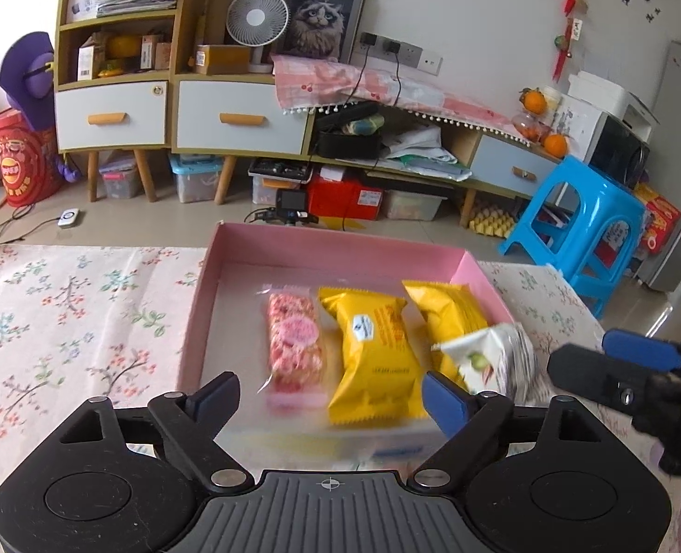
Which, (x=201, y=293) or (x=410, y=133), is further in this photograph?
(x=410, y=133)

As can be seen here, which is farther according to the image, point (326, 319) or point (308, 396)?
point (326, 319)

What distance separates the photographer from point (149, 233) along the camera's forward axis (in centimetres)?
85.9

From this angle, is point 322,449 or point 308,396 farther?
point 308,396

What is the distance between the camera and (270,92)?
0.816 meters

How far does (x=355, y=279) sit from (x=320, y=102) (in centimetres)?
70.5

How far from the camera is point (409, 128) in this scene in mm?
1052

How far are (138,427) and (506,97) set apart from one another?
151.4 cm

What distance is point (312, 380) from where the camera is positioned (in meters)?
0.212

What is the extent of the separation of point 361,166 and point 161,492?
40.55 inches

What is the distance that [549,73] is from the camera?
1091mm

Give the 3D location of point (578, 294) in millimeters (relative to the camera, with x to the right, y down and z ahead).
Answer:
(831, 52, 1001)

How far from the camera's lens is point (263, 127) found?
87.6 cm

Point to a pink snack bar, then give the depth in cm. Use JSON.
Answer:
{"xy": [294, 343], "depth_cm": 22.3}

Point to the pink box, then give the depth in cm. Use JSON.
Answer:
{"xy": [331, 246], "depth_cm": 32.0}

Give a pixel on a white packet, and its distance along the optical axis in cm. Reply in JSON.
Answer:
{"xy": [489, 360], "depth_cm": 20.6}

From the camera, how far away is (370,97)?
87.8 cm

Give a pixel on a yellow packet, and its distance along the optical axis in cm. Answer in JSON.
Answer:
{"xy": [370, 362], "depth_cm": 20.6}

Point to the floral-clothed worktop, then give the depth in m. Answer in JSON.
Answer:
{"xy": [76, 325], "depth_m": 0.221}

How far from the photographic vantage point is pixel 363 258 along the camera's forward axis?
1.089 feet

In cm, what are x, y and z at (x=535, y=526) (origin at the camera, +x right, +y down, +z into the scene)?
(3.2, 4.0, 3.9)

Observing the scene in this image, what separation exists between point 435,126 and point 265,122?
55.0 centimetres
